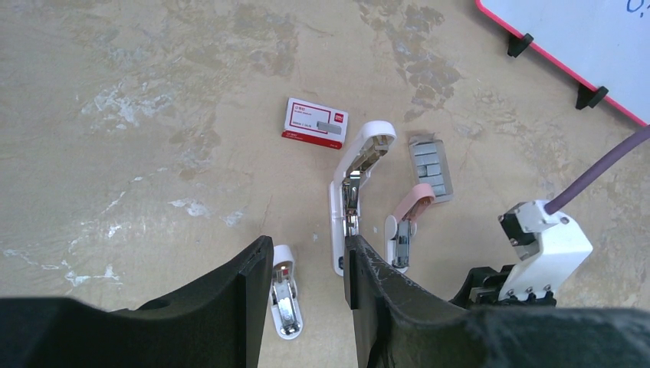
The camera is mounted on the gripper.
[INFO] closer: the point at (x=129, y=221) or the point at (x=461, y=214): The point at (x=129, y=221).
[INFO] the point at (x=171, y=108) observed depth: 0.328 m.
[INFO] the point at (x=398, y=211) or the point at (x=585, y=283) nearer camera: The point at (x=398, y=211).
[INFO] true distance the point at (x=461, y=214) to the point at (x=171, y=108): 0.357 m.
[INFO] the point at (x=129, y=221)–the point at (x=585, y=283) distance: 0.584 m.
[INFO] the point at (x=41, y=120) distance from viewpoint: 0.293 m.
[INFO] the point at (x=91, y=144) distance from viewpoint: 0.303 m.
